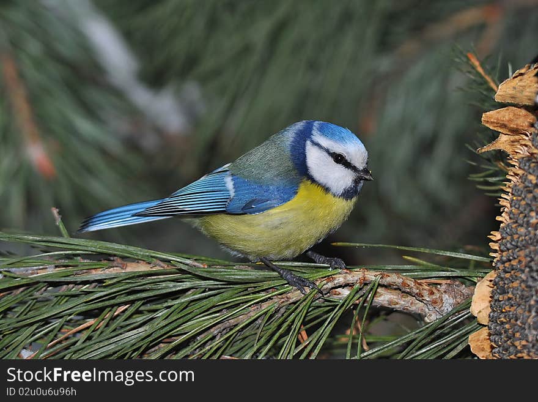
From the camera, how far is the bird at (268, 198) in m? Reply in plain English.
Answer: Around 0.322 m.
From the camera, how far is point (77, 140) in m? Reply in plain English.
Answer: Around 0.335 m.
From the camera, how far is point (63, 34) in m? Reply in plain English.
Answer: Around 0.349 m.
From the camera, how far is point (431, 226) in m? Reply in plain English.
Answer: Around 0.411 m.
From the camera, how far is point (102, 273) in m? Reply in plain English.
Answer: Around 0.240 m.
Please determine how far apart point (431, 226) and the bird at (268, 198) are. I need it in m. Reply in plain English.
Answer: About 0.119 m apart.
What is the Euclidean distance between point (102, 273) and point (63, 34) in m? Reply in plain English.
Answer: Around 0.144 m.
